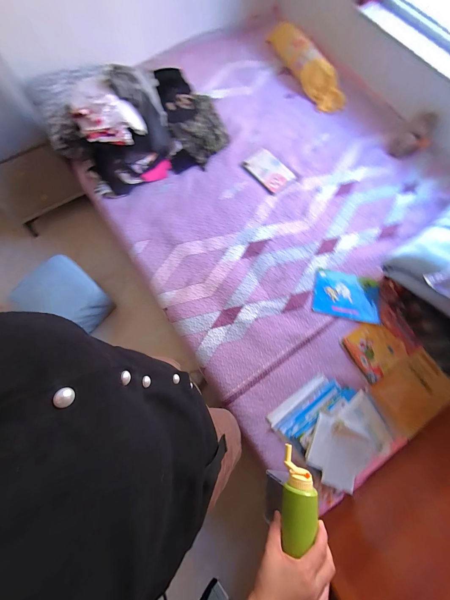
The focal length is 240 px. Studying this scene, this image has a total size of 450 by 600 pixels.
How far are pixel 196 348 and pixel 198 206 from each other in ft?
2.268

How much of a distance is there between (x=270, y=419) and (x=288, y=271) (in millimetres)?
632

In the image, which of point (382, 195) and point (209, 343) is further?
point (382, 195)

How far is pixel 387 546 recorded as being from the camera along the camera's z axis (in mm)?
658

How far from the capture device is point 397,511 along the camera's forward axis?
725mm

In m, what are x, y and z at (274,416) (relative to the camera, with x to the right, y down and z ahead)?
(0.196, 0.461, 0.933)

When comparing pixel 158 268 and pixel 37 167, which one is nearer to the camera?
pixel 158 268

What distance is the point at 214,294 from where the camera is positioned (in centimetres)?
106.0

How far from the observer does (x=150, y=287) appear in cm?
109.9

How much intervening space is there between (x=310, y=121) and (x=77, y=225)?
1.528 meters

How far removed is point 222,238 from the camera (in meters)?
1.135

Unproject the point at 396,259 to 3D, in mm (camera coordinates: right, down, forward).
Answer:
(717, -170, 988)

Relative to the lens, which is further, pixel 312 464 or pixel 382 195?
pixel 382 195

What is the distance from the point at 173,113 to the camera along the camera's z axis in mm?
1069

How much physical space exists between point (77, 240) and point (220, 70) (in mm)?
1370

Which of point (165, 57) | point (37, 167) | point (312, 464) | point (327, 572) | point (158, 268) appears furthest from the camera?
point (165, 57)

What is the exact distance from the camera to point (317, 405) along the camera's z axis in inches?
36.89

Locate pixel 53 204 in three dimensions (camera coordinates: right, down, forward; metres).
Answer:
(-1.028, -0.573, 1.416)

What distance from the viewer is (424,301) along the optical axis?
0.949 m

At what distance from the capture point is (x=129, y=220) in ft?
3.873

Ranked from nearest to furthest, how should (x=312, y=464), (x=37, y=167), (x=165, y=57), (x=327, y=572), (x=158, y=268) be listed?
(x=327, y=572) < (x=312, y=464) < (x=158, y=268) < (x=37, y=167) < (x=165, y=57)

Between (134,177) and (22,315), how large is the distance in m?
1.143

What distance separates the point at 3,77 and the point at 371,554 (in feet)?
6.592
